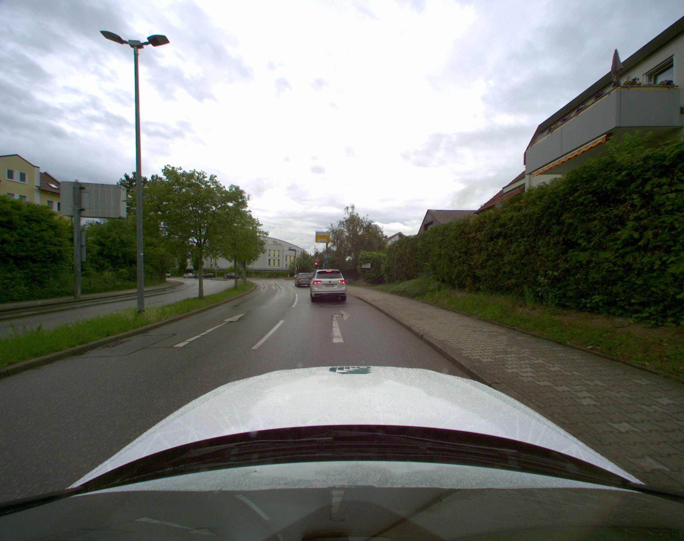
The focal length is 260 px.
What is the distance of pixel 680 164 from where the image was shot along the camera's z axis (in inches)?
142

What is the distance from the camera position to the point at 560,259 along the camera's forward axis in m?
5.40

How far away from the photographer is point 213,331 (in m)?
6.82

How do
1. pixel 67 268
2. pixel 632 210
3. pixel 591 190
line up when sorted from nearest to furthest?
pixel 632 210
pixel 591 190
pixel 67 268

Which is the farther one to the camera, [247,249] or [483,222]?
[247,249]

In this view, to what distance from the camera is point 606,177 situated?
4.56 metres

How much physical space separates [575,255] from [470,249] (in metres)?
3.88

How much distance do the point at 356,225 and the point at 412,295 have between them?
19.8m

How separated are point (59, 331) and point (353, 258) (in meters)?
29.0

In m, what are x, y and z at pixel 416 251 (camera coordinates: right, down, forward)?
(4.19, -1.03, 15.31)

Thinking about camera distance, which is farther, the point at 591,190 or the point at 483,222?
the point at 483,222

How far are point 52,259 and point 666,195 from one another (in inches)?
1013

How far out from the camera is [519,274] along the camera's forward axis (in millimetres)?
6676

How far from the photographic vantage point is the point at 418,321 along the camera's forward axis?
7.15 meters

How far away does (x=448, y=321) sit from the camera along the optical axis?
22.4 feet

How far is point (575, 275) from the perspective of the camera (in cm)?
505

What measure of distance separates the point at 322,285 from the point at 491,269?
23.7 feet

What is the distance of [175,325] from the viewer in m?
7.63

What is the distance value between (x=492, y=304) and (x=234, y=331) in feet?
23.1

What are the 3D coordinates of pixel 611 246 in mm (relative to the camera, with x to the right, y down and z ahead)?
(4513, -373, 4369)

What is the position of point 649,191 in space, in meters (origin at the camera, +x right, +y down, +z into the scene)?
(4.58, -1.15, 3.88)

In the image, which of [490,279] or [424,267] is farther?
[424,267]

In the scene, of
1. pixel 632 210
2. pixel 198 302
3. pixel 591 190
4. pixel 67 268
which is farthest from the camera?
pixel 67 268
